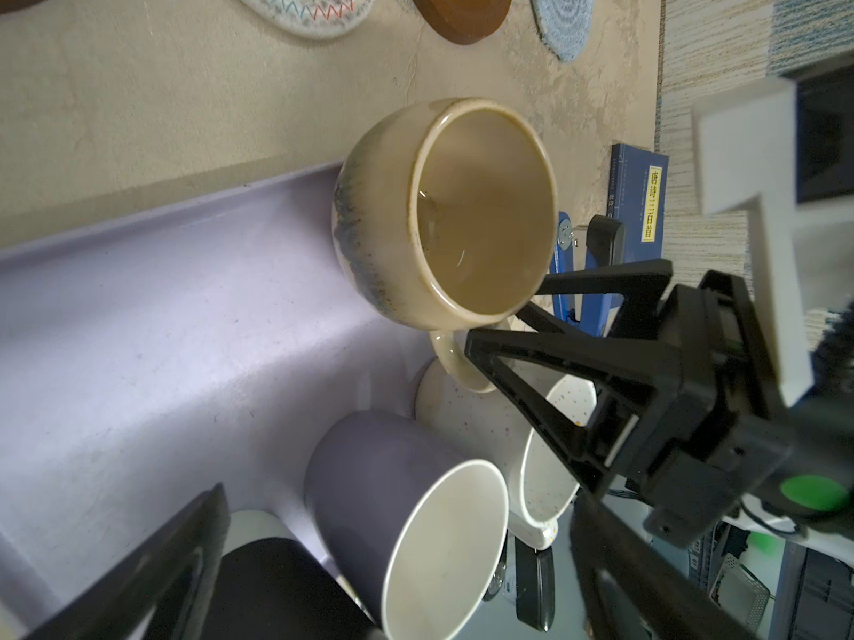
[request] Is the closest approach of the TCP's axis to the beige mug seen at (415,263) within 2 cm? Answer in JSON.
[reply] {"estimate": false}
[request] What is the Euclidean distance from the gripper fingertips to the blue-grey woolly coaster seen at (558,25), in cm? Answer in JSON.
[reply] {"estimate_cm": 37.3}
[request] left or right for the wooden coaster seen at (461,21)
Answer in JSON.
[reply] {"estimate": "right"}
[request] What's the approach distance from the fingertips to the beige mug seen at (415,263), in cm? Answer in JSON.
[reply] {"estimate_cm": 5.9}
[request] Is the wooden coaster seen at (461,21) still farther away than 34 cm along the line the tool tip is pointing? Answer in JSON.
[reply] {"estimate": false}
